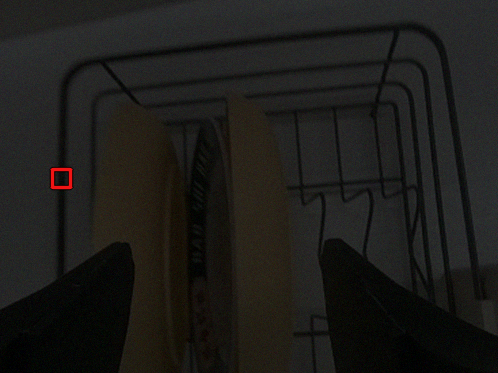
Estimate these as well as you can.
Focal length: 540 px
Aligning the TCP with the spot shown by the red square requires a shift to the left.
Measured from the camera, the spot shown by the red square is 45.1 centimeters away.
